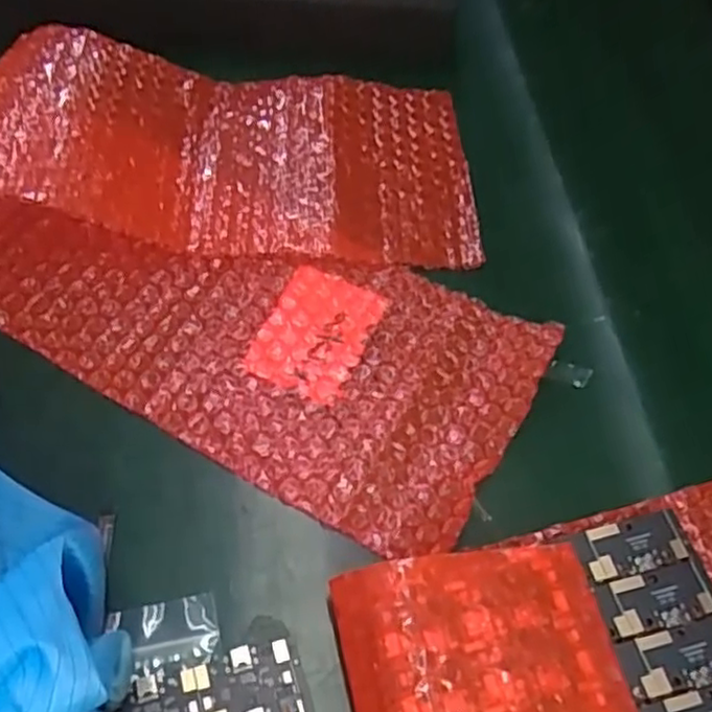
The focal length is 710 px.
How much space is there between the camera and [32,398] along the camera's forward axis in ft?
1.05

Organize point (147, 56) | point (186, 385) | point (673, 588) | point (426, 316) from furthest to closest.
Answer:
point (147, 56), point (426, 316), point (186, 385), point (673, 588)

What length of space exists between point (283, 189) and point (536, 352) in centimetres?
15.9

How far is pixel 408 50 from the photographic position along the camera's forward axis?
442 millimetres

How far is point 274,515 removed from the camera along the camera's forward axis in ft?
0.99

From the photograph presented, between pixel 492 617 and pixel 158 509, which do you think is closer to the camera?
pixel 492 617

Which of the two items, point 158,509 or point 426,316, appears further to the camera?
point 426,316

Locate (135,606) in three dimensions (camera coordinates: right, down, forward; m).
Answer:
(-0.087, 0.098, 0.273)

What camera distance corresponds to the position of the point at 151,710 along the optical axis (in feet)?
0.84

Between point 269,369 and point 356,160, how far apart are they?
14.3 centimetres

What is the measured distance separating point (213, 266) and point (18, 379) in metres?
0.11

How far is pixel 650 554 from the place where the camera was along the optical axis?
0.989 feet

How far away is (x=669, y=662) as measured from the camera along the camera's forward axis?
11.04 inches

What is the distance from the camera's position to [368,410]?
329mm

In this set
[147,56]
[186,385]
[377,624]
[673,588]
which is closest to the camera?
[377,624]

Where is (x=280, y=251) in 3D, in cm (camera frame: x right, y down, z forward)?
(-3.9, -5.4, 36.7)

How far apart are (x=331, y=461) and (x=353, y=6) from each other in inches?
11.19

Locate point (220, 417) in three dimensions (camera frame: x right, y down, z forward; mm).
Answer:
(-62, 28, 322)

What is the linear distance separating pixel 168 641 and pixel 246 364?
12.7cm

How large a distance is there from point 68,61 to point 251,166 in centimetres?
11.6

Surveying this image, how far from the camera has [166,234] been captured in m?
0.36

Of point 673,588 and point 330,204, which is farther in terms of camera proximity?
point 330,204

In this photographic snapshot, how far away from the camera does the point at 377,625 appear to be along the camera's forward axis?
25.2 centimetres
